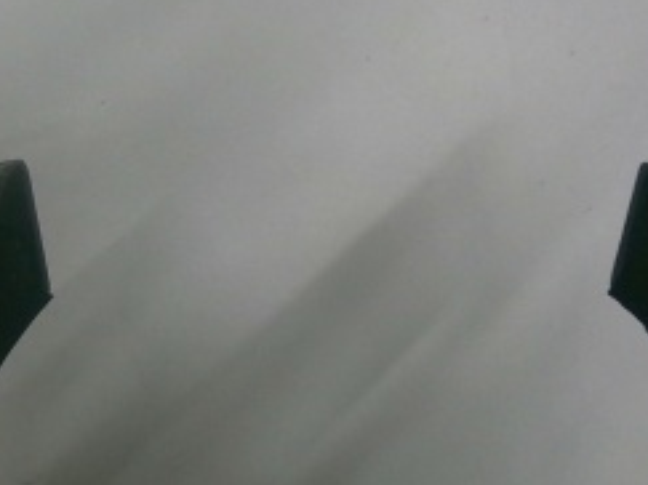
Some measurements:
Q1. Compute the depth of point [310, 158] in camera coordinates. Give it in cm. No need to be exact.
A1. 12 centimeters

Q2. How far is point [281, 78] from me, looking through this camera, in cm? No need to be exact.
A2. 12 centimeters

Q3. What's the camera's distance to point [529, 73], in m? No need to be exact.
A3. 0.14 meters

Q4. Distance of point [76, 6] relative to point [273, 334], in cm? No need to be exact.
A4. 8 centimeters

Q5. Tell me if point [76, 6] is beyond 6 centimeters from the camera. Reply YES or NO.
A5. YES

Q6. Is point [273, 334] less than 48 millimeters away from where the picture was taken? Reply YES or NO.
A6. NO

